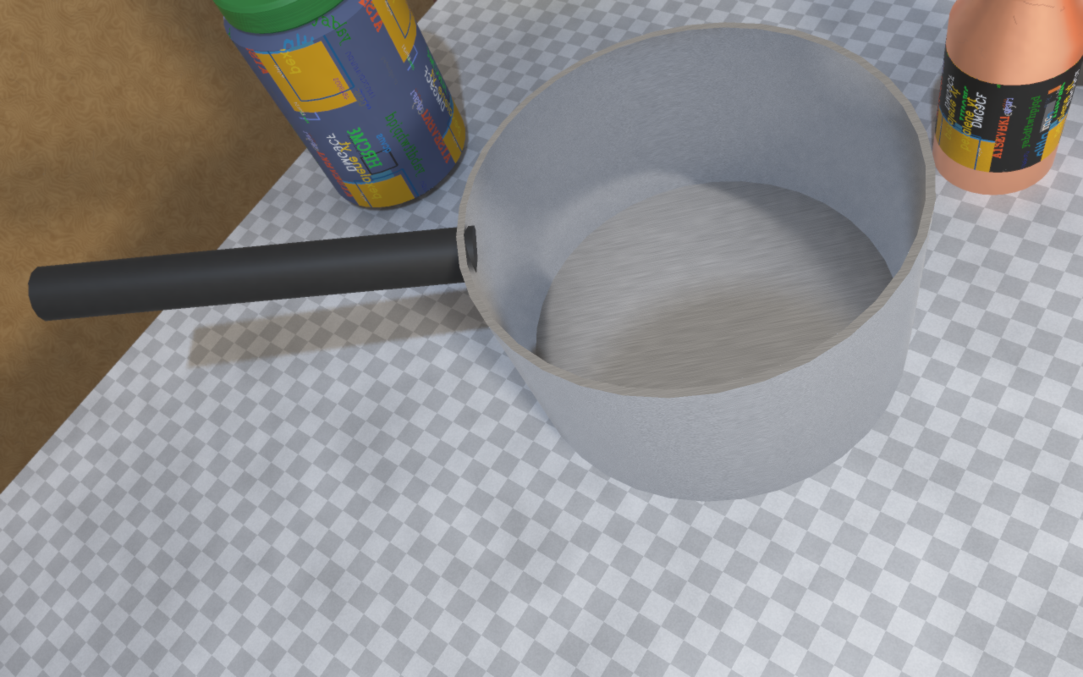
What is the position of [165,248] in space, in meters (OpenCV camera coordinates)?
(-0.330, -0.079, 0.800)

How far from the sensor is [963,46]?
1.147ft

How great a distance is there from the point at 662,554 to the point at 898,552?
0.09m

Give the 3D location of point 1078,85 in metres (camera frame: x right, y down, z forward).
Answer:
(0.246, -0.116, 0.418)

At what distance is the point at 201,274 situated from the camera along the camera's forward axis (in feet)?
1.14

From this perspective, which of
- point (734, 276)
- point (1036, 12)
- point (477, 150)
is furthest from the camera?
point (477, 150)

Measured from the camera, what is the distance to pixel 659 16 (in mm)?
519

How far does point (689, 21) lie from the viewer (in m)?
0.51

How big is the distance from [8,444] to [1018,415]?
2.432 feet

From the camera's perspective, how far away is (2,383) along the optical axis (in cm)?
72.6

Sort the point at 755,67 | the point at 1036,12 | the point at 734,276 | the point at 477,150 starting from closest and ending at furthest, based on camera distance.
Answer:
the point at 1036,12, the point at 755,67, the point at 734,276, the point at 477,150

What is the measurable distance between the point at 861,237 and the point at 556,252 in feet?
0.45

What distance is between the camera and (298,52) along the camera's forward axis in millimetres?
402

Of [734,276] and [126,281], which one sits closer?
[126,281]

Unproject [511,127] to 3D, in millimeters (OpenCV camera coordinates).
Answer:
(-12, -86, 371)

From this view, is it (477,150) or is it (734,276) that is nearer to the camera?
(734,276)

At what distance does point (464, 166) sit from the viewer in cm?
49.9

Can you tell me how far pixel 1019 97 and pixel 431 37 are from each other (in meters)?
0.34

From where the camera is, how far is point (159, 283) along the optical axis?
34.7 centimetres

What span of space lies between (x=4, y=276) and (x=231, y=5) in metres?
0.42

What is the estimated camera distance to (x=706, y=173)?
0.44m

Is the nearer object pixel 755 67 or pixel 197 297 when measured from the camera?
pixel 197 297

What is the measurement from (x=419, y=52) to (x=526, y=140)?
0.10m
